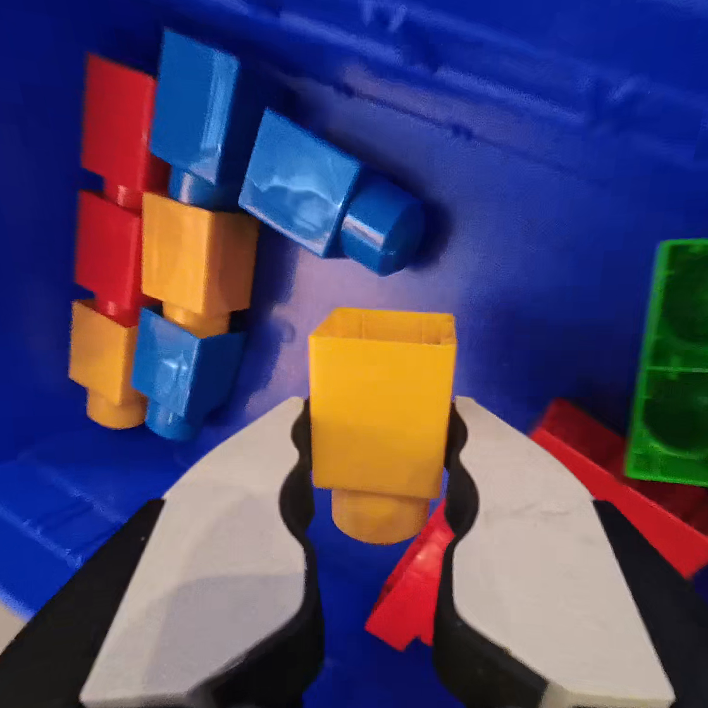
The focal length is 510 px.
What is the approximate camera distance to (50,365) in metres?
0.240

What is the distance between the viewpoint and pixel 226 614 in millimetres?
67

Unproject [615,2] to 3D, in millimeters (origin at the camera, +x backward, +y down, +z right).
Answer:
(-80, -48, 37)

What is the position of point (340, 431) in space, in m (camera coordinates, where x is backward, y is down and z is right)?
(-0.116, 0.019, -0.003)

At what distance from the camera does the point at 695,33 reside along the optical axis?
79 millimetres

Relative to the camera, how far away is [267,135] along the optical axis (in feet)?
0.591

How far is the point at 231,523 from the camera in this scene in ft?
0.275

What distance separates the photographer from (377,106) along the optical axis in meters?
0.195

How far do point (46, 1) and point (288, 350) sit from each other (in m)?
0.134

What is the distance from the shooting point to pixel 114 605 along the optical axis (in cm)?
6.9

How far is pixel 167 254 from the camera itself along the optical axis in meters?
0.208

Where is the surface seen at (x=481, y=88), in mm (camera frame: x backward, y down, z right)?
(-134, -61, 31)

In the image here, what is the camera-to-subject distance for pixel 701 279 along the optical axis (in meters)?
0.148
